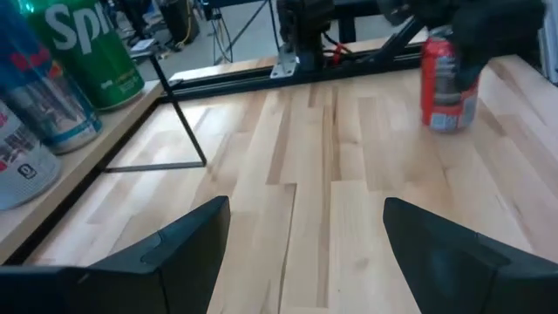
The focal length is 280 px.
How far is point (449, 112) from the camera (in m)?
0.359
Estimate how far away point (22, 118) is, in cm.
23.4
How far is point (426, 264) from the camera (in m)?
0.080
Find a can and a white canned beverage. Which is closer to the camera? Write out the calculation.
Can: at (448, 104), depth: about 35.2 cm
White canned beverage: at (30, 165), depth: about 20.9 cm
Depths: 20.9 < 35.2
Closer: white canned beverage
